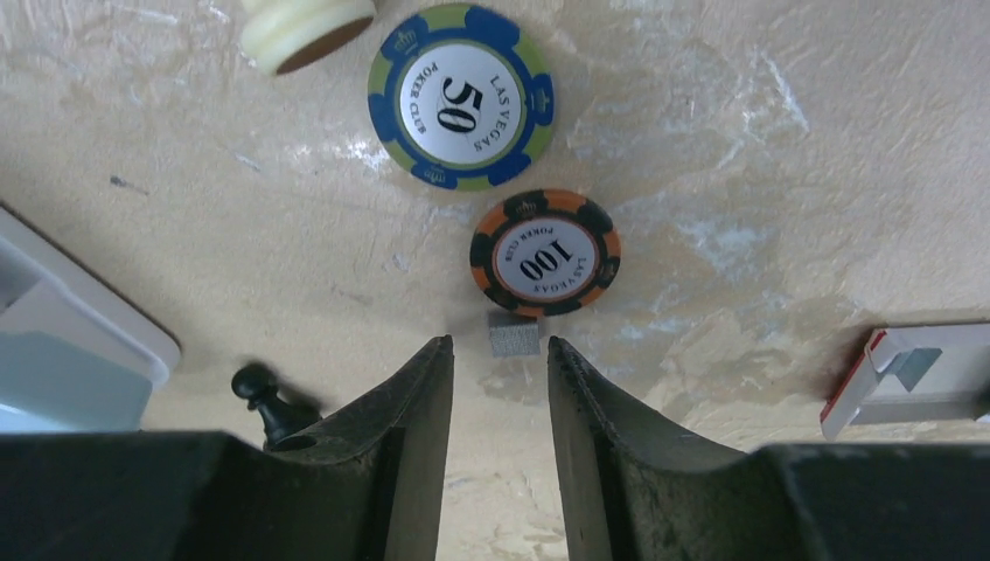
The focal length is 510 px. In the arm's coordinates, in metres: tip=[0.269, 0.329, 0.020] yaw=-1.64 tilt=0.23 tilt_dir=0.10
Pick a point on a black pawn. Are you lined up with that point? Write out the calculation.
Black pawn: at (265, 396)
Where the gripper would land: (499, 355)
Offset right in the image ≈ -0.076 m
Offset up in the image ≈ -0.016 m
Image right, in the arm's axes = (cos(yaw), sin(yaw)) = (cos(-1.64), sin(-1.64)) = (-0.069, -0.998)
Image up, in the arm's axes = (-sin(yaw), cos(yaw)) = (0.998, -0.069)
Move = offset right × image right + offset up × image up = -0.076 × (-0.069, -0.998) + (-0.016) × (0.998, -0.069) = (-0.011, 0.077) m
Goal = tip + move = (0.269, 0.329) + (-0.011, 0.077) = (0.258, 0.406) m
Length of the move = √((-0.011)² + 0.077²) = 0.078 m
Lined up (within 0.02 m)? 0.078 ≥ 0.02, so no
